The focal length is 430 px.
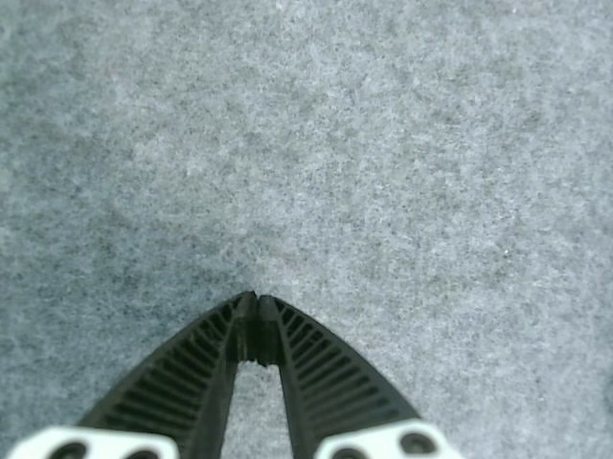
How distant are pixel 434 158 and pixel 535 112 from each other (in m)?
0.041

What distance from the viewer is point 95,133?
5.45 inches

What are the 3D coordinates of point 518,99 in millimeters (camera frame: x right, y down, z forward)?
(77, -44, 154)

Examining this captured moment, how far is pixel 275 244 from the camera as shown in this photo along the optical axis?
139 mm

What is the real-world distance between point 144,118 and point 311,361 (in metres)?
0.095

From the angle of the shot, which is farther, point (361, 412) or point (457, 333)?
point (457, 333)

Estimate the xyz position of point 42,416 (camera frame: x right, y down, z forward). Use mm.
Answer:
(-75, 56, 127)

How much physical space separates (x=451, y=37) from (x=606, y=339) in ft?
0.379

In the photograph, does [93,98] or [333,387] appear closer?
[333,387]

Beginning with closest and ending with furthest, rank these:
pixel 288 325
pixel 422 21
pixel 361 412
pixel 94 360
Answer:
pixel 361 412
pixel 288 325
pixel 94 360
pixel 422 21

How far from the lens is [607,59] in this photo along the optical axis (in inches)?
6.26

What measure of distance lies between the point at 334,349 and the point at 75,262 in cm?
8.5

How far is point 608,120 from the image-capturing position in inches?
6.12

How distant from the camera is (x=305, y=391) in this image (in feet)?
0.287

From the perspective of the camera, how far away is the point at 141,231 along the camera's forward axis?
136mm

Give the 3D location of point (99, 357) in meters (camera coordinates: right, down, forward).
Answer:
(-0.060, 0.040, 0.131)

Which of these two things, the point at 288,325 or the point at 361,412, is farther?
the point at 288,325

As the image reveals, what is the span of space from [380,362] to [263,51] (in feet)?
0.360

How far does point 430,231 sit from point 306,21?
83 mm

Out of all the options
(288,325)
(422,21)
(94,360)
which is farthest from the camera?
(422,21)

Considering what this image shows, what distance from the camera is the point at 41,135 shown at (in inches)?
5.38

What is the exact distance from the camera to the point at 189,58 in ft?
0.474

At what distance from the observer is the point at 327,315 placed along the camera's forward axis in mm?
138
